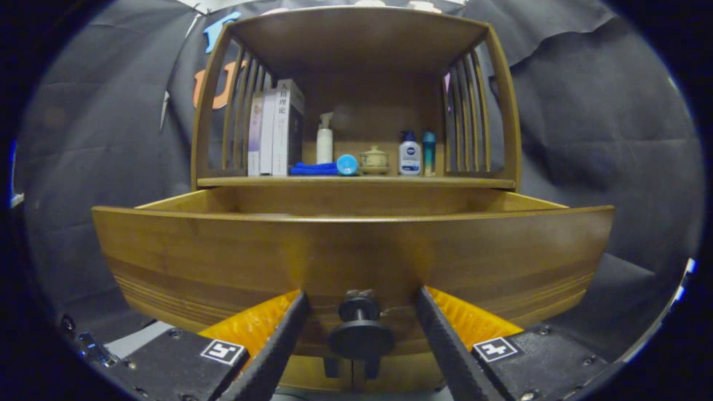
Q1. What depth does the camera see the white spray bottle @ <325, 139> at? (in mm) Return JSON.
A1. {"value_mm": 627}

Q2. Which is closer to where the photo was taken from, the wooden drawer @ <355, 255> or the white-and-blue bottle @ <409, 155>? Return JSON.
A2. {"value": "wooden drawer"}

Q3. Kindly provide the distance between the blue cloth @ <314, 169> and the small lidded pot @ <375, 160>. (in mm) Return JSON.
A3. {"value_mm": 161}

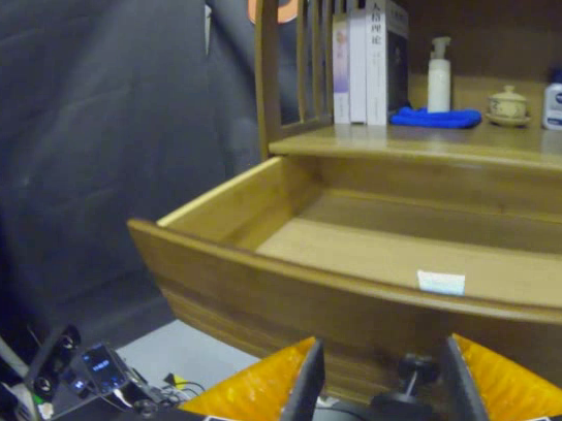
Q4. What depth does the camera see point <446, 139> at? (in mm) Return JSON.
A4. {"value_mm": 392}

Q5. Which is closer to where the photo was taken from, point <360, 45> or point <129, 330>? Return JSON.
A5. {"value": "point <360, 45>"}

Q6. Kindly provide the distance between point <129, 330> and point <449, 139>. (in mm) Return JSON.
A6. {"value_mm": 1298}

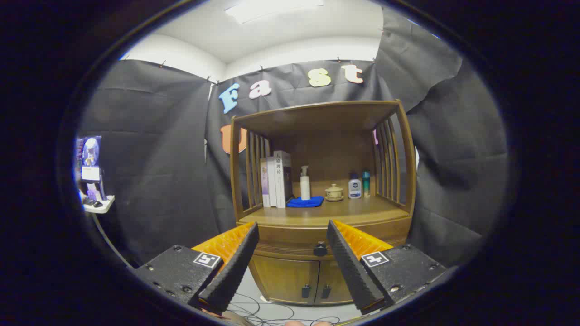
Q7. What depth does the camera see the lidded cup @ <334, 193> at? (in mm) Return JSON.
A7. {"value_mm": 627}

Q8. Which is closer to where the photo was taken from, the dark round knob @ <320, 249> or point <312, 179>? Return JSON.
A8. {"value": "dark round knob @ <320, 249>"}

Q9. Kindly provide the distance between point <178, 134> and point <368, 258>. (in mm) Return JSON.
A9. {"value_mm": 1289}

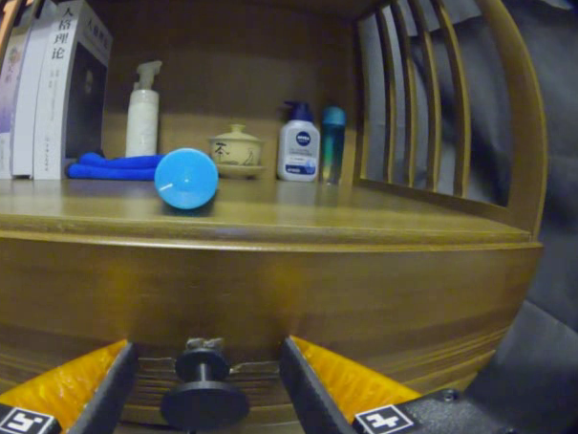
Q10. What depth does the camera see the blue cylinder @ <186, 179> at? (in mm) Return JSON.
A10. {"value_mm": 139}

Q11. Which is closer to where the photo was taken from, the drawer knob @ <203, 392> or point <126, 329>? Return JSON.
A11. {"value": "drawer knob @ <203, 392>"}

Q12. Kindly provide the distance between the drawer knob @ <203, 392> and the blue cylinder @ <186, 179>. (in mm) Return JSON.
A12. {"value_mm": 107}

